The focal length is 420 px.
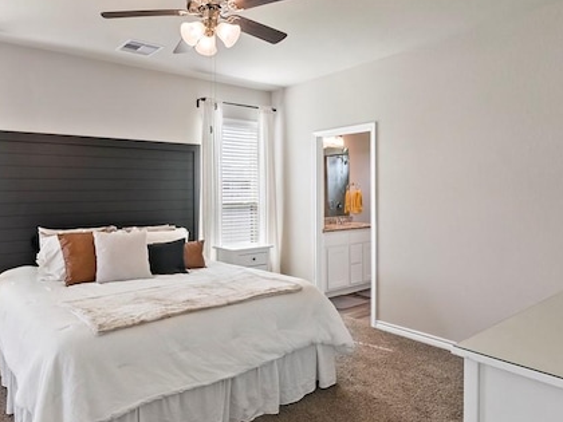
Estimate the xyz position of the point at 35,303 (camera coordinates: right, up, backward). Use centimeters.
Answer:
(-147, -56, -237)

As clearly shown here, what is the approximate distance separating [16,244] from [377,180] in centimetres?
345

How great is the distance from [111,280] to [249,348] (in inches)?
47.2

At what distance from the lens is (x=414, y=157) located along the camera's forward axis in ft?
13.5

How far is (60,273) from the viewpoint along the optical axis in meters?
3.03

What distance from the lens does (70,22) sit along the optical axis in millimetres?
2968

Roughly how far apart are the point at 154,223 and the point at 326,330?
7.09 ft

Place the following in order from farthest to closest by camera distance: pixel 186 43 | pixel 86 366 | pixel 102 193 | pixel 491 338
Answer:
1. pixel 102 193
2. pixel 186 43
3. pixel 86 366
4. pixel 491 338

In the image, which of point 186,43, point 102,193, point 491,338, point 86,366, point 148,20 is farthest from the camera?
point 102,193

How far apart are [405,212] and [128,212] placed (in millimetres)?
2702

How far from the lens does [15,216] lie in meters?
3.35

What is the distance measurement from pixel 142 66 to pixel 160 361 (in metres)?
3.14

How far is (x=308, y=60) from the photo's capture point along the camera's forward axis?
13.9 ft

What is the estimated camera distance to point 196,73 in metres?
4.50

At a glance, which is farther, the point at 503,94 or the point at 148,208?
the point at 148,208

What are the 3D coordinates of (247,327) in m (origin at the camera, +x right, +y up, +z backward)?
(-0.21, -0.69, -2.53)

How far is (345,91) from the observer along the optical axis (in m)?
4.64

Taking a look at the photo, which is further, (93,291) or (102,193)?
(102,193)

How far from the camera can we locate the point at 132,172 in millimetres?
4066

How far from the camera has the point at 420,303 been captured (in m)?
4.16

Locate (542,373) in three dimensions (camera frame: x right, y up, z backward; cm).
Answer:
(68, -43, -125)

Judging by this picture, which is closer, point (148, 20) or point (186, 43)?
point (186, 43)

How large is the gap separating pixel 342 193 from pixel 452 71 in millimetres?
2951
